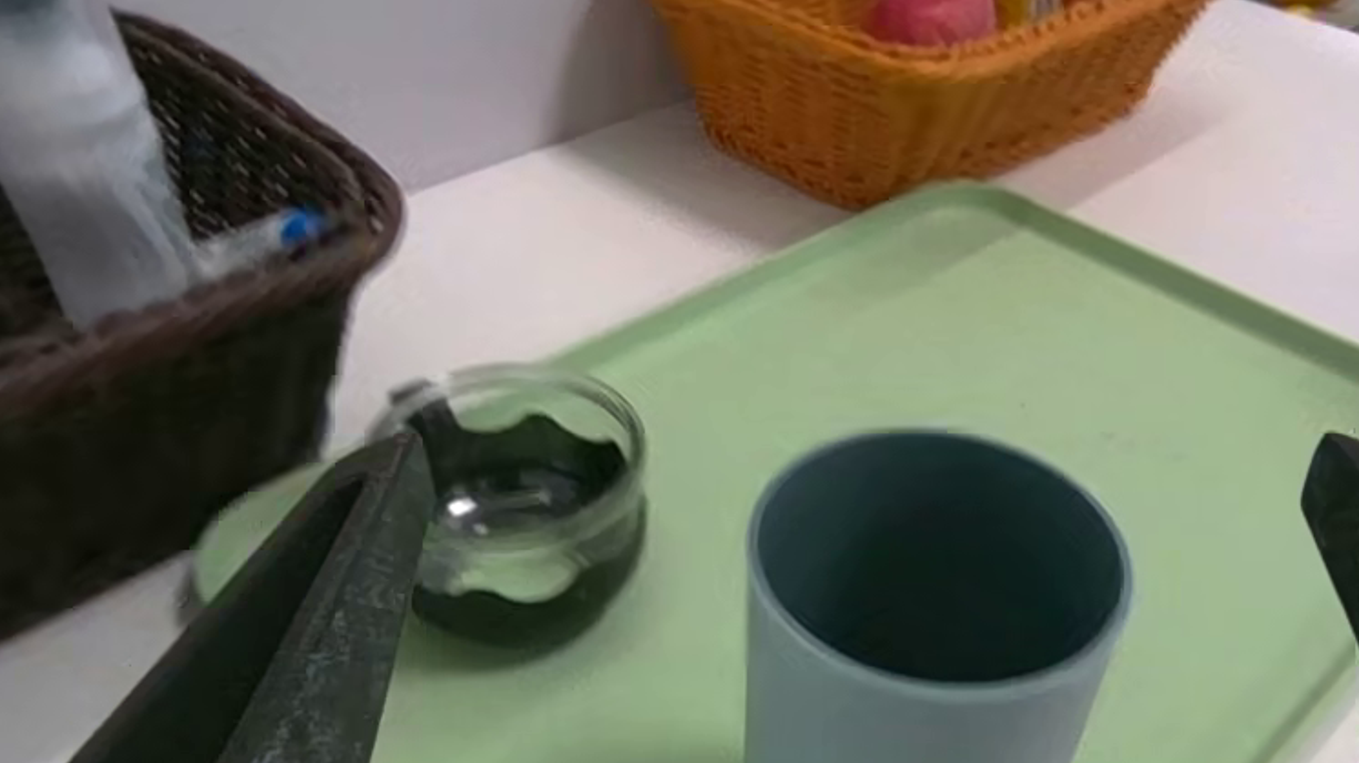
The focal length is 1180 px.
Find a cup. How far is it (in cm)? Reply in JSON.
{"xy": [939, 558], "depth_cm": 25.4}
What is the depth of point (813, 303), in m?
0.459
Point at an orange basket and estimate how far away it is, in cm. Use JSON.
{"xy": [873, 117], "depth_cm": 47.9}
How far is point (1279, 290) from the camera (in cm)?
48.9
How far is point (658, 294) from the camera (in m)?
0.475
